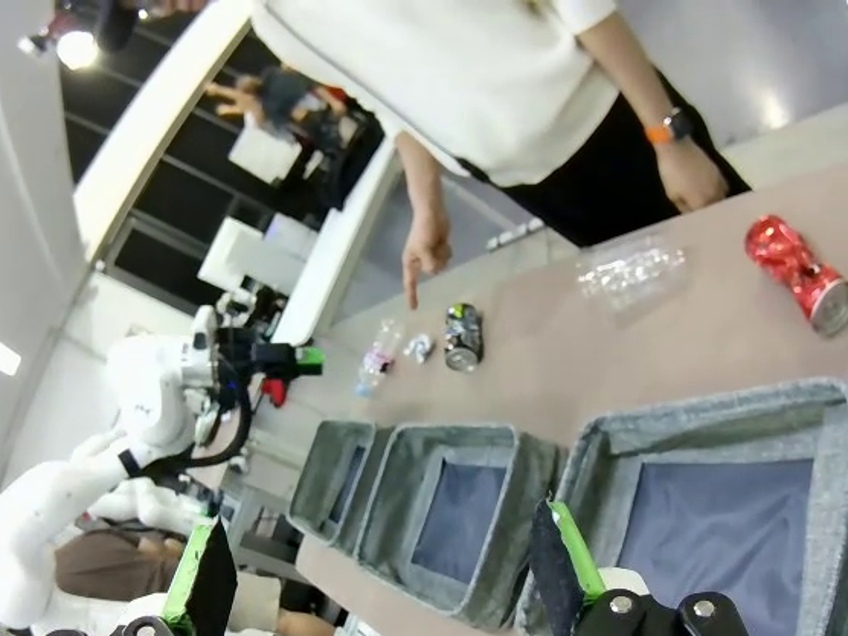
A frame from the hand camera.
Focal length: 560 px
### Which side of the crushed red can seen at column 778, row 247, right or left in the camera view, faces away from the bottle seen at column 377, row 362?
right

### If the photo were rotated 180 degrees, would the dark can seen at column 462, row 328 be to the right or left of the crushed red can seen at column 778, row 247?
right

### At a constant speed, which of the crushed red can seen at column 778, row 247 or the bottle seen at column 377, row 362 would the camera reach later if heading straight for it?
the bottle

